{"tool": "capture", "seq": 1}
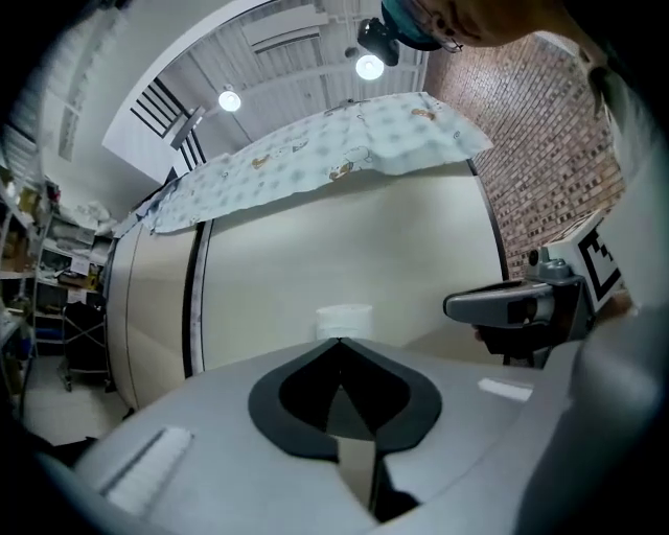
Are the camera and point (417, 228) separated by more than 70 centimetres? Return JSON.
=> {"answer": false}
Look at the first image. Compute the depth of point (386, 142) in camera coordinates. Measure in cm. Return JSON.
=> {"answer_cm": 34.6}
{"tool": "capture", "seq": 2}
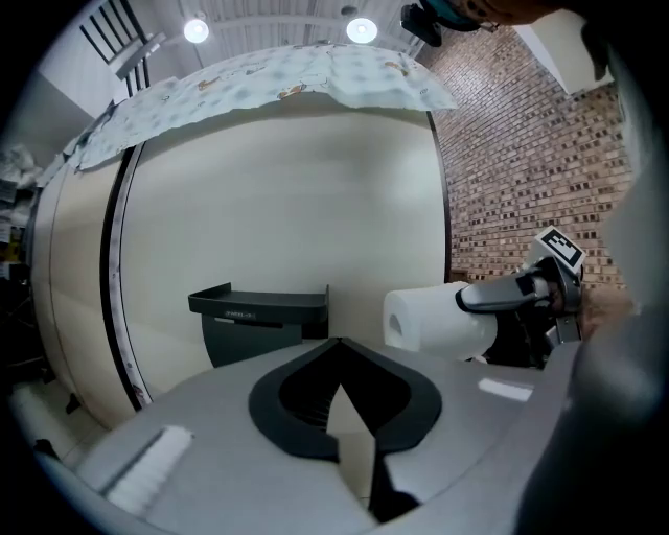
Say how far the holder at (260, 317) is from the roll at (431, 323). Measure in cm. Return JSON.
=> {"answer_cm": 16.7}
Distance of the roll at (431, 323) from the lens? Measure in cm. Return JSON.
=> {"answer_cm": 12.4}
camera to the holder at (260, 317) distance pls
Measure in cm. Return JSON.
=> {"answer_cm": 15.1}
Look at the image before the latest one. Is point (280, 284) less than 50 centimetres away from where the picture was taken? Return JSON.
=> {"answer": true}
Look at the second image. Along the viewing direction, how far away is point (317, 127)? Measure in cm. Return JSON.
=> {"answer_cm": 25.5}
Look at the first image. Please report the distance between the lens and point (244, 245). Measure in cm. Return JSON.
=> {"answer_cm": 44.6}
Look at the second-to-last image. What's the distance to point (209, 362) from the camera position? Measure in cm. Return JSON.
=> {"answer_cm": 42.4}
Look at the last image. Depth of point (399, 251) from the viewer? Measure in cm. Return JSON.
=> {"answer_cm": 25.9}
